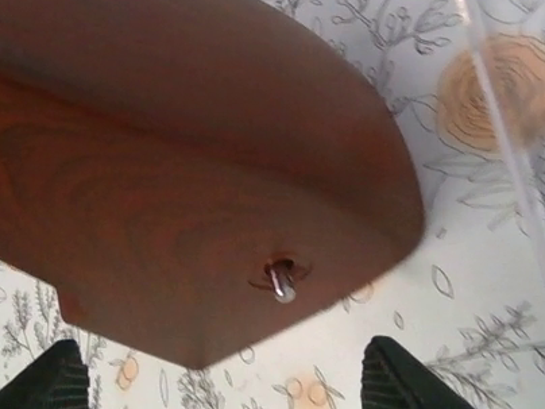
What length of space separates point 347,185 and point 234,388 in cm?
9.7

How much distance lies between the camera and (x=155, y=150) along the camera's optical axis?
12.0 centimetres

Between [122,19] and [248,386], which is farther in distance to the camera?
[248,386]

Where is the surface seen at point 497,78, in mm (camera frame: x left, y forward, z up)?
(-70, 187, 40)

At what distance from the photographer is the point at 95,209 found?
0.427 feet

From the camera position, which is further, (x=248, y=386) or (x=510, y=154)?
(x=248, y=386)

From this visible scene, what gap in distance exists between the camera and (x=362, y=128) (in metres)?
0.164

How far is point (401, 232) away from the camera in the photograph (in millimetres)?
177

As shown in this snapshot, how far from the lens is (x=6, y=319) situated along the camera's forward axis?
1.008 ft

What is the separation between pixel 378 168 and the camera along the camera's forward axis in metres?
0.164

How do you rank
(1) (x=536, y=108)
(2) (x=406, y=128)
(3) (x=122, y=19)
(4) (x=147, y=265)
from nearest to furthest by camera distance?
(3) (x=122, y=19)
(4) (x=147, y=265)
(1) (x=536, y=108)
(2) (x=406, y=128)

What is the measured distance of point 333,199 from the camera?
151mm

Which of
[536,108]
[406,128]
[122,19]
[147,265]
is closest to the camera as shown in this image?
[122,19]

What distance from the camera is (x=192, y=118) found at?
121 mm

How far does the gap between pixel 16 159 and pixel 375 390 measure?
8.0 centimetres

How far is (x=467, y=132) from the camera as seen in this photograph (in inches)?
7.40

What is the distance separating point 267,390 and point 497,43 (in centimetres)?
13.8

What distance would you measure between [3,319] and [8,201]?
8.47 inches

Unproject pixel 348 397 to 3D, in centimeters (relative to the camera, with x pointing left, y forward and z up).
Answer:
(-2.3, 18.6, -6.0)

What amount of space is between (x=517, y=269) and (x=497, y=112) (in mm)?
48

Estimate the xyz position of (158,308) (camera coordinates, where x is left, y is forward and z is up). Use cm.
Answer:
(3.5, 17.4, -3.1)

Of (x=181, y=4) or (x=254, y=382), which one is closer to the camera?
(x=181, y=4)
